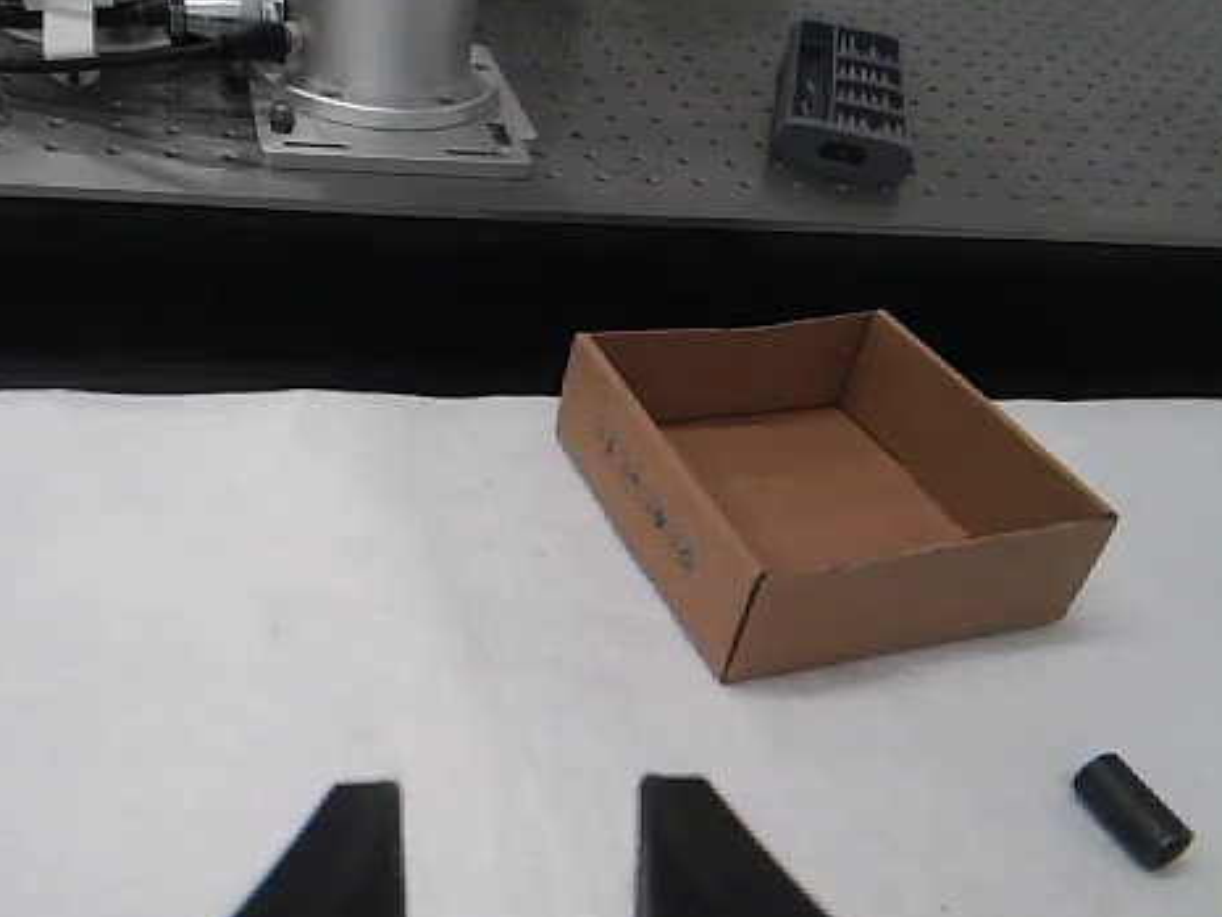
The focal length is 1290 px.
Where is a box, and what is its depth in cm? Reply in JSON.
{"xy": [810, 484], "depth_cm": 53.8}
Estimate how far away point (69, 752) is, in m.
0.382
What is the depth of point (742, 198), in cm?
62.3
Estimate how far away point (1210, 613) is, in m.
0.509
